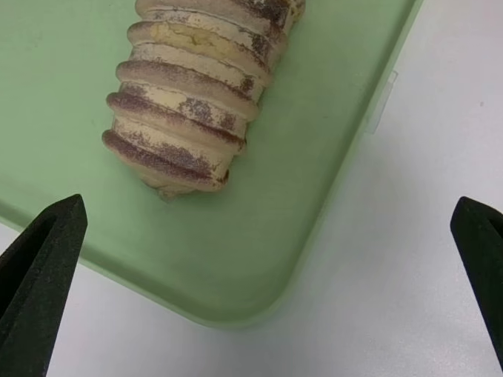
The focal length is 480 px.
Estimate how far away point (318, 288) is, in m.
0.22
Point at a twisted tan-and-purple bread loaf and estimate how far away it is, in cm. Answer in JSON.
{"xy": [219, 11], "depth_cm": 19.2}
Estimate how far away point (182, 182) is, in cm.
20.1
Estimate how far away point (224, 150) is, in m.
0.20
